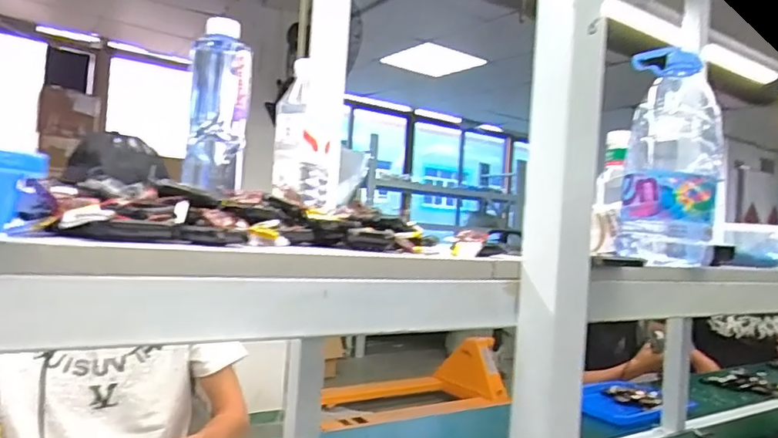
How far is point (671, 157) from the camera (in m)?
0.599
